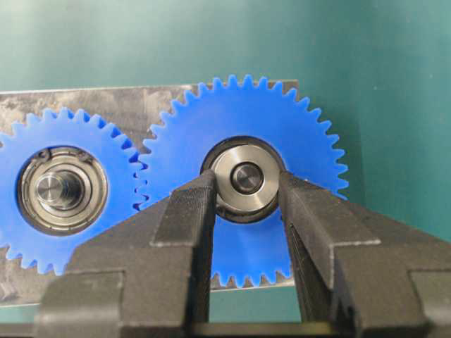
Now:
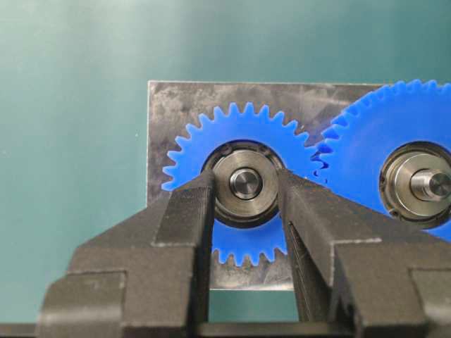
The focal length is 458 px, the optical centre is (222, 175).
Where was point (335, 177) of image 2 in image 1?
[156, 178]
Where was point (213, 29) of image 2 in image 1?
[64, 38]
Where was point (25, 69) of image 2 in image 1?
out of view
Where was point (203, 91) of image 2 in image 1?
[44, 100]
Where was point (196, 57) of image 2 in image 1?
[48, 67]
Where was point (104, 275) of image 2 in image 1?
on the gripper
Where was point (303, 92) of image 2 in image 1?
[146, 95]
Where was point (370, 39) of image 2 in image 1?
[224, 40]
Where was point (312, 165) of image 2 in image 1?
[131, 167]
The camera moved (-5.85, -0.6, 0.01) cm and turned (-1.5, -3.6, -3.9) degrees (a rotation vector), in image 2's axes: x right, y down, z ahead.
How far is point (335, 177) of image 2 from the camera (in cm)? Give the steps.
Match in image 1: (156, 178)
Lens distortion: small
Without the rotation = (156, 178) rotated by (1.5, 3.6, 3.9) degrees = (185, 163)
Disparity in x = 185 − 335 = -150 px
Pixels from centre = 185 − 222 = -37 px
Depth = (focal length × move right − pixels from centre × move ahead) / disparity = (458 × (-5.85) − (-37) × 0.01) / (-150) = (-2679.3 − (-0.37)) / (-150) = -2678.93 / (-150) = 17.9 cm
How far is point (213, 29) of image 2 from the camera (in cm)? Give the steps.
Match in image 1: (64, 38)
Lens distortion: small
Without the rotation = (64, 38) rotated by (1.5, 3.6, 3.9) degrees = (104, 18)
Disparity in x = 104 − 213 = -109 px
Pixels from centre = 104 − 222 = -118 px
Depth = (focal length × move right − pixels from centre × move ahead) / disparity = (458 × (-5.85) − (-118) × 0.01) / (-109) = (-2679.3 − (-1.18)) / (-109) = -2678.12 / (-109) = 24.6 cm
